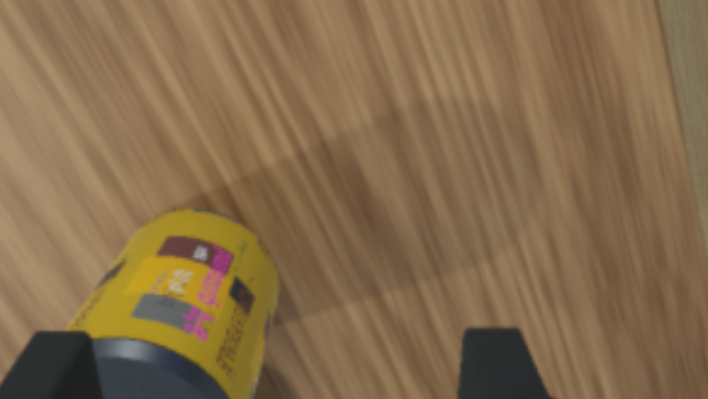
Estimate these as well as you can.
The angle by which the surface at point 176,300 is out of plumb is 0°.
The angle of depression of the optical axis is 67°.
